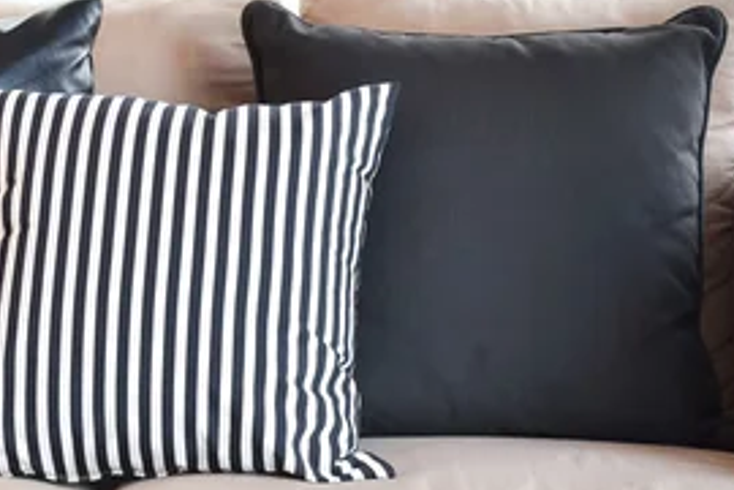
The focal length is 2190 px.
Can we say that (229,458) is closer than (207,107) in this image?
Yes

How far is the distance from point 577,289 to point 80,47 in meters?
0.67

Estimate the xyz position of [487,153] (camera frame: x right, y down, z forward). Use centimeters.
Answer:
(14, -10, 249)

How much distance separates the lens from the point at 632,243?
8.15ft

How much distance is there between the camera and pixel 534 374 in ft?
8.10

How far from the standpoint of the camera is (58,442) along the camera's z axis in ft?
7.56

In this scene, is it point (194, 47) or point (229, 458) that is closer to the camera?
point (229, 458)

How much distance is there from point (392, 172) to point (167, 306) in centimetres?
34

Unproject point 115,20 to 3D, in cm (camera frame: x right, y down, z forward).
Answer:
(-32, -28, 277)

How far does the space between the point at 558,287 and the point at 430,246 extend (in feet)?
0.49

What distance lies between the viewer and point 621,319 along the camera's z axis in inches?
97.3

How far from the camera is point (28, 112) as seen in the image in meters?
2.44

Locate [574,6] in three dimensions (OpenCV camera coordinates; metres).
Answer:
(0.26, -0.29, 2.74)

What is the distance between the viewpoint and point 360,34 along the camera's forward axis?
103 inches

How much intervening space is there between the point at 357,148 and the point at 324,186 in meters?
0.07

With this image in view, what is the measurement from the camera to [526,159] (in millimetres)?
2489

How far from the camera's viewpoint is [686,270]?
8.25 feet

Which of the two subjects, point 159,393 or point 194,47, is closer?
point 159,393

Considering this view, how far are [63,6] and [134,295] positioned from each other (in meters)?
0.49

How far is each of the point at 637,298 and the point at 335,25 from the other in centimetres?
52

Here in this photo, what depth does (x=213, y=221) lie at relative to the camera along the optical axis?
2.35 metres
